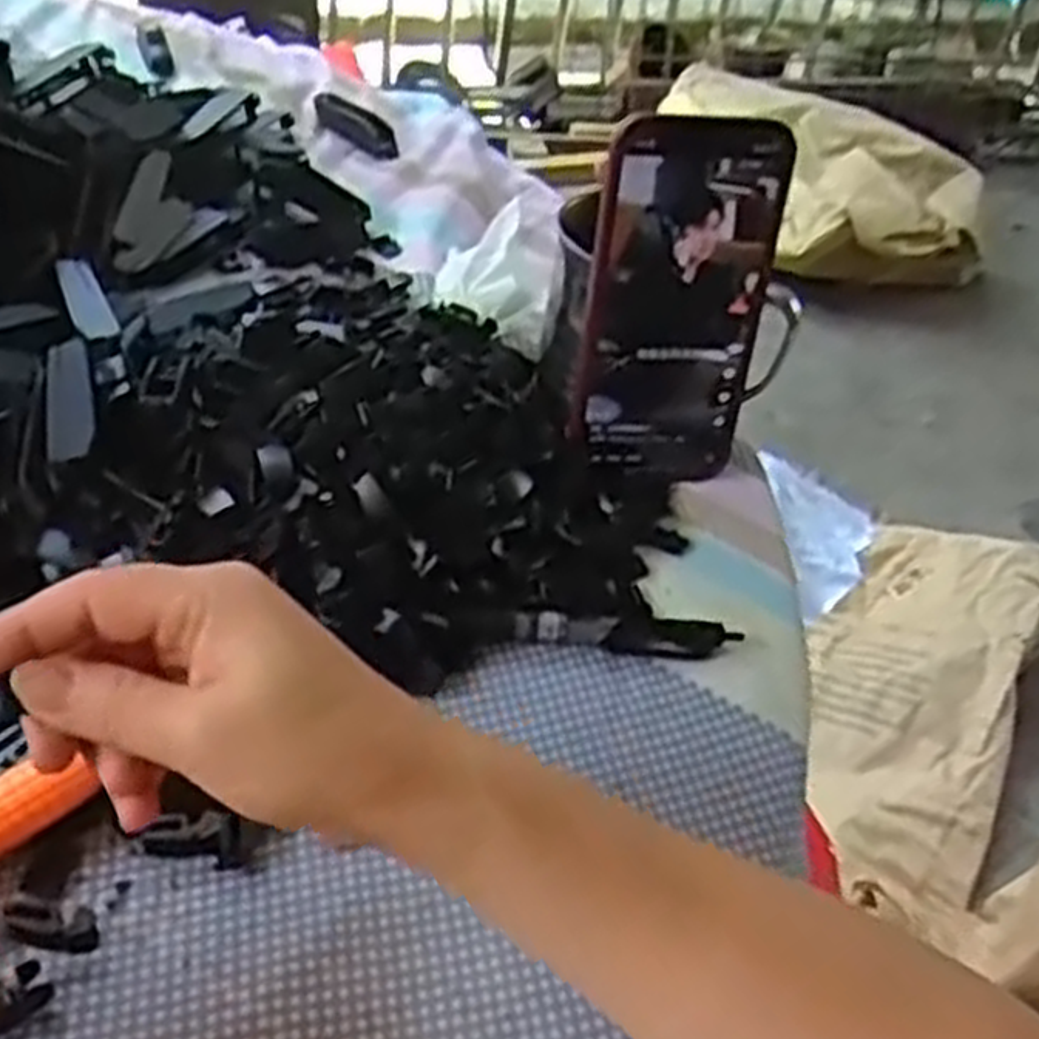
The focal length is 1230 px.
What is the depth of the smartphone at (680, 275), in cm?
52.2
